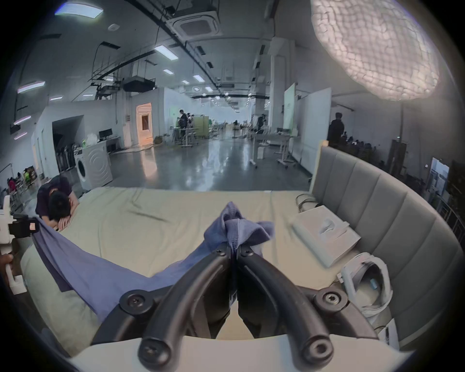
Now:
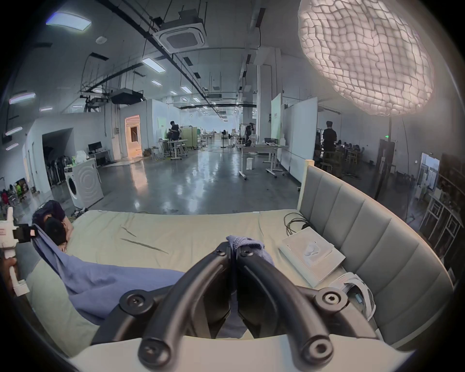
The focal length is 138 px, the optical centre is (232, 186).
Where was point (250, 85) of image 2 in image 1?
[263, 76]
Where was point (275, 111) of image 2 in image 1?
[288, 101]
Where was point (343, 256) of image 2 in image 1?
[358, 236]
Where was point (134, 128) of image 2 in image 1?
[146, 116]
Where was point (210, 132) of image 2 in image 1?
[221, 123]
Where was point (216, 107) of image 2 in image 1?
[228, 97]
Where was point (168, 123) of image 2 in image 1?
[179, 111]
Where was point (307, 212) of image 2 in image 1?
[320, 193]
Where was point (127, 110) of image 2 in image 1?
[139, 98]
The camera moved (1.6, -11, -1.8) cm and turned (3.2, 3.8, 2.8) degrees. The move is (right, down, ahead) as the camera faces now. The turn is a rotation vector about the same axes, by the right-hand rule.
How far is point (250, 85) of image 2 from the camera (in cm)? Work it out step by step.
Same point in image 1: (263, 76)
Lens distortion: too large to triangulate
Depth by eye ≈ 568.2 cm
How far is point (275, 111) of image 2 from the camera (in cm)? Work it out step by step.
Same point in image 1: (288, 101)
Lens distortion: too large to triangulate
Depth by eye ≈ 362.6 cm
